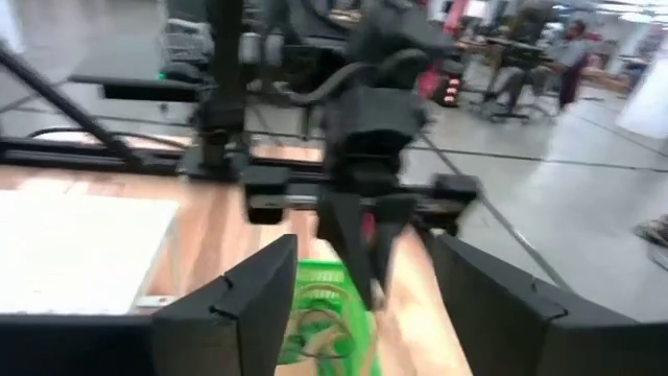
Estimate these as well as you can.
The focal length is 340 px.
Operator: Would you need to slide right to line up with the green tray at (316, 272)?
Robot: No
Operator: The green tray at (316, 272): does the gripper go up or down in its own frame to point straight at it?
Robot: Down
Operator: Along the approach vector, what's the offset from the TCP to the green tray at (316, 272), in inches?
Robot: 10.5 inches
